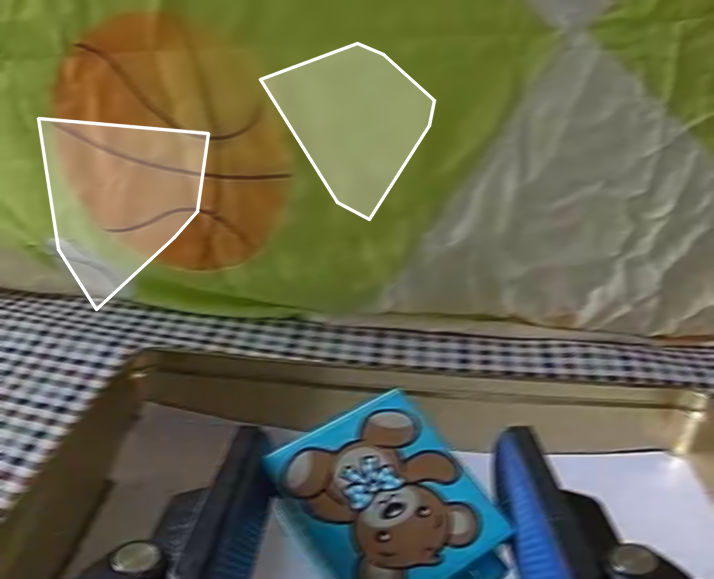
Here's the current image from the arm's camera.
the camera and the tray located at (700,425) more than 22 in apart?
No
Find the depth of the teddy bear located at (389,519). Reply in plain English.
Roughly 4.0 in from the viewpoint.
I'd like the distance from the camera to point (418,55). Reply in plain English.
Around 12.9 in.
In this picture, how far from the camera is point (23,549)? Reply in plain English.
Close to 6.8 in.
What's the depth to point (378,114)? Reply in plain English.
Roughly 13.4 in.
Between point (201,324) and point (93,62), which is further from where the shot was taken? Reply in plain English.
Point (201,324) is the farther one.
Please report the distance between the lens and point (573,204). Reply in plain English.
Roughly 14.3 in from the viewpoint.
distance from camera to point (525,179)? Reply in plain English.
14.1 in or so.
